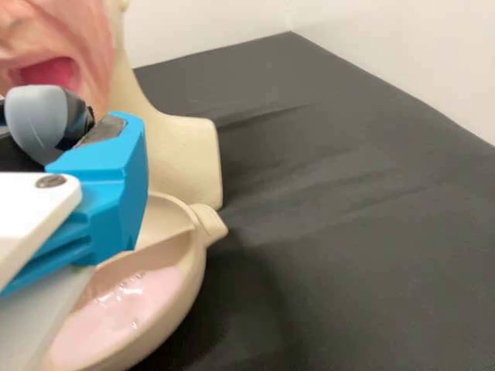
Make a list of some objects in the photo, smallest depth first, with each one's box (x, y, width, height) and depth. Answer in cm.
- mannequin head: [0, 0, 128, 115]; 23.1 cm
- pink liquid: [50, 267, 132, 102]; 25.4 cm
- beige divided bowl: [42, 194, 185, 177]; 27.4 cm

